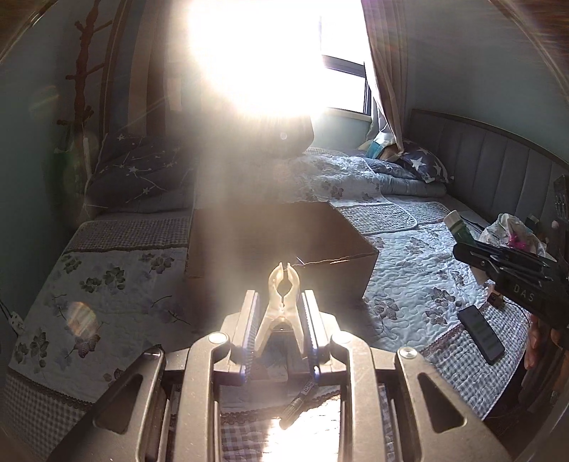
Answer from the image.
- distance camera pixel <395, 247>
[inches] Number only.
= 23.9
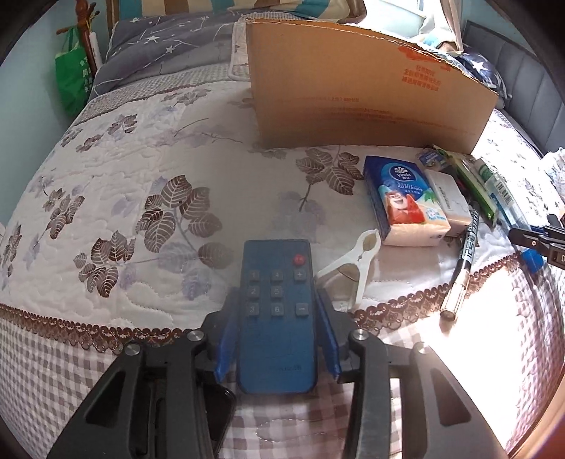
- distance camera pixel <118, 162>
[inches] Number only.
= 8.0
